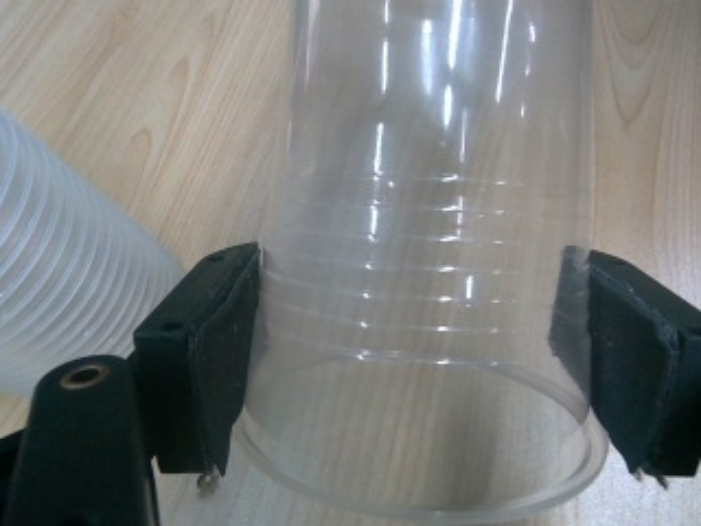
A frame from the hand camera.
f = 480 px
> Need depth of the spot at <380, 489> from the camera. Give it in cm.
12.5cm
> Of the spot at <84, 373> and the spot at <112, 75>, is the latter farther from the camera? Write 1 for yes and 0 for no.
1
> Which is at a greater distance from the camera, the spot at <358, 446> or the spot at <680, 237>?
the spot at <680, 237>
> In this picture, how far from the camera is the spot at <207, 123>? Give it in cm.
23.6cm
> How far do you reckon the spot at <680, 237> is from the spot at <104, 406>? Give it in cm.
18.2cm
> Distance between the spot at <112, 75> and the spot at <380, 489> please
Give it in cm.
26.2cm
